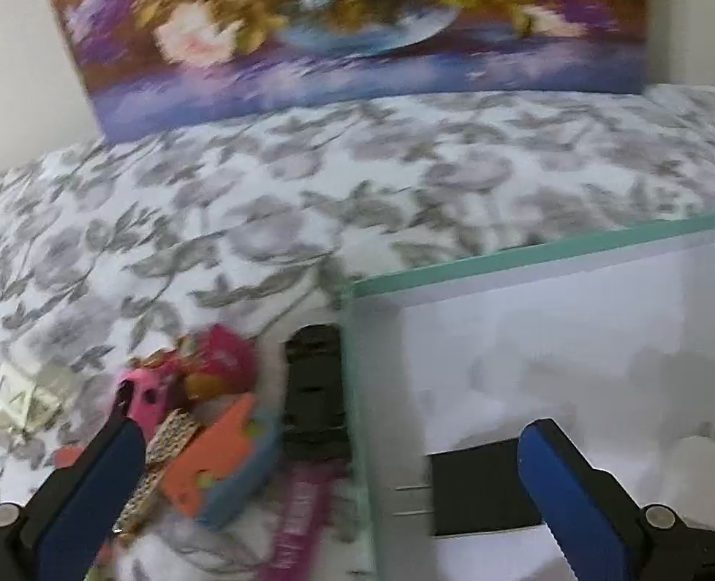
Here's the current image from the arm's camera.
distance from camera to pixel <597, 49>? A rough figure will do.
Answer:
34 centimeters
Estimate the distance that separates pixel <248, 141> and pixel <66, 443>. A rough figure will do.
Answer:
30 centimeters
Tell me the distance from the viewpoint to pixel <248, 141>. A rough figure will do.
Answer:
39 centimeters
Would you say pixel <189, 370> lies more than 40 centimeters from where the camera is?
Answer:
No
